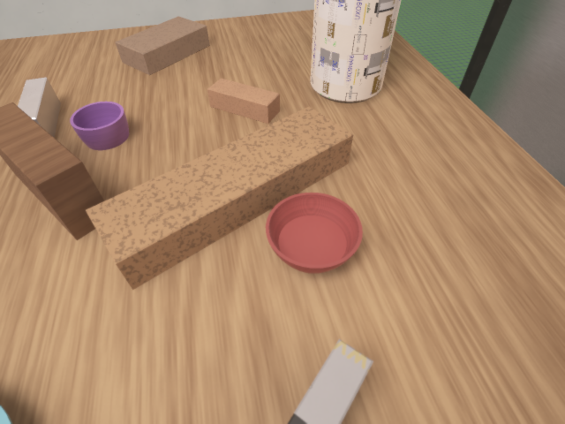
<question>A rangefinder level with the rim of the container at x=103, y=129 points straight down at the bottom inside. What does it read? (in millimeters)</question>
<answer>21</answer>
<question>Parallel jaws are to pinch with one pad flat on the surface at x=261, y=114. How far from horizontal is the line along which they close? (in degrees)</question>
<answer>0</answer>
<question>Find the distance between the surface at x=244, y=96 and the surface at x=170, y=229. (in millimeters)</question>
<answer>165</answer>
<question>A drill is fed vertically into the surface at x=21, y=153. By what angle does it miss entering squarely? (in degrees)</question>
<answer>0</answer>
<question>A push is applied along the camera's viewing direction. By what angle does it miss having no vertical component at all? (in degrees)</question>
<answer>49</answer>
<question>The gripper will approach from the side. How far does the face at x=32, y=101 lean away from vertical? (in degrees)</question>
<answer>90</answer>
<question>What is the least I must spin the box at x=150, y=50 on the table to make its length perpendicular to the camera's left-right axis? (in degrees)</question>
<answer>38</answer>
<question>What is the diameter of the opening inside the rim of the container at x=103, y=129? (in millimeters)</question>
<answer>38</answer>
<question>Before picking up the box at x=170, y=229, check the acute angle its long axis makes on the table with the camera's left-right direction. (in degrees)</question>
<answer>38</answer>
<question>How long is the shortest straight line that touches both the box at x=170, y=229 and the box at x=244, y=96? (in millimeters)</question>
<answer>35</answer>
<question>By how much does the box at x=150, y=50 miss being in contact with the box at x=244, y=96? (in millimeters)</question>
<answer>94</answer>
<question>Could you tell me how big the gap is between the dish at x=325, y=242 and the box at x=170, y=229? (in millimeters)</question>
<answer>12</answer>
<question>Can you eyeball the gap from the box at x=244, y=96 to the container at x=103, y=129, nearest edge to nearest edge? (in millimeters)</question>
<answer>76</answer>
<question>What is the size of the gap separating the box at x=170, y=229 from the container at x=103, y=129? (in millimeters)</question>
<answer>89</answer>
